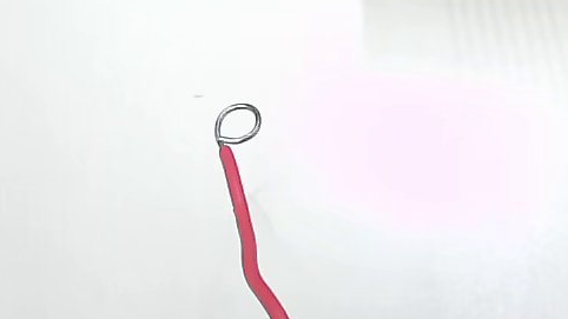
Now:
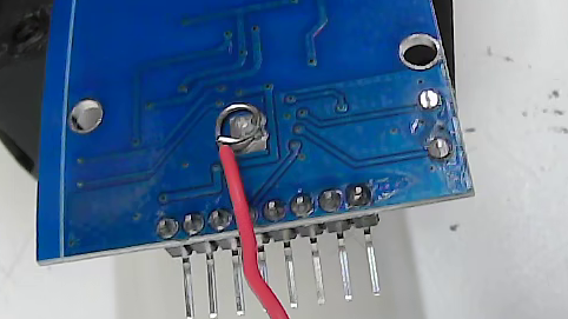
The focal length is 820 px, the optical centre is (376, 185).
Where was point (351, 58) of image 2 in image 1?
out of view
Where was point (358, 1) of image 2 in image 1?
out of view
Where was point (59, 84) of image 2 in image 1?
out of view
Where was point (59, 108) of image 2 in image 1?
out of view
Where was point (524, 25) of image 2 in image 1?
out of view
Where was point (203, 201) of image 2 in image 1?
out of view
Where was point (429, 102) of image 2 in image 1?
out of view
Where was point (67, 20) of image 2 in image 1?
out of view
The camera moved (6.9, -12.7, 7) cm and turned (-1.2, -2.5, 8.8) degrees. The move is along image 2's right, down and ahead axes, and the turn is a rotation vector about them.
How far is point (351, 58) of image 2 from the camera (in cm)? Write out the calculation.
Same point in image 1: out of view, so can't triangulate
Depth by eye ≈ 16.2 cm
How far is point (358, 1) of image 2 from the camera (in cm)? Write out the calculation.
Same point in image 1: out of view, so can't triangulate
Depth by eye ≈ 16.8 cm
